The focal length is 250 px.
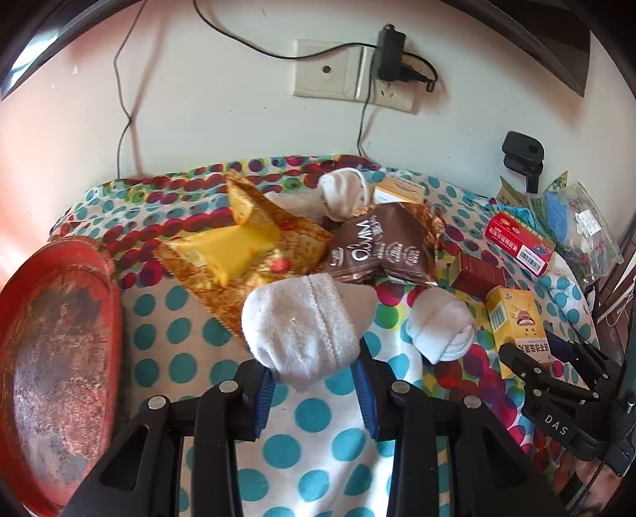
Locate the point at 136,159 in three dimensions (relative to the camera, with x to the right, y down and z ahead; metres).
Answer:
(-0.294, -0.191, 0.291)

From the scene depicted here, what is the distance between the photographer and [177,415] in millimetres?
61

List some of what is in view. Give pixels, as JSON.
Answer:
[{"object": "round red tray", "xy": [59, 358]}]

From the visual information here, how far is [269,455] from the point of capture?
0.404ft

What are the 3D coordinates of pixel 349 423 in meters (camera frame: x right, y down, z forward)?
(0.024, 0.100, 0.141)

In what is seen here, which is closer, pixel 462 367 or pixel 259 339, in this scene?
pixel 259 339

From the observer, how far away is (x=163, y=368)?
5.92 inches

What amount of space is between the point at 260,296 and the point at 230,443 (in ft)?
0.203

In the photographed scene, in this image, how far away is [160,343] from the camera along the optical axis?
0.163 m

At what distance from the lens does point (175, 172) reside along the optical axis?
0.325 m

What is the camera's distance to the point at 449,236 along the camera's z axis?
0.280 m

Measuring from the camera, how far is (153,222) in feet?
0.826

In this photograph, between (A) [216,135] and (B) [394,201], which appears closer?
(B) [394,201]

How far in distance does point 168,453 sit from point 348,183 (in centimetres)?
23.6

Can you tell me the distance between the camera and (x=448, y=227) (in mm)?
292

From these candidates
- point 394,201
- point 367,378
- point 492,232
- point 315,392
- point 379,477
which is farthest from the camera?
point 492,232

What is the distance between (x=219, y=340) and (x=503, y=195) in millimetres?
545

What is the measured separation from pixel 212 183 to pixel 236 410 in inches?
12.35
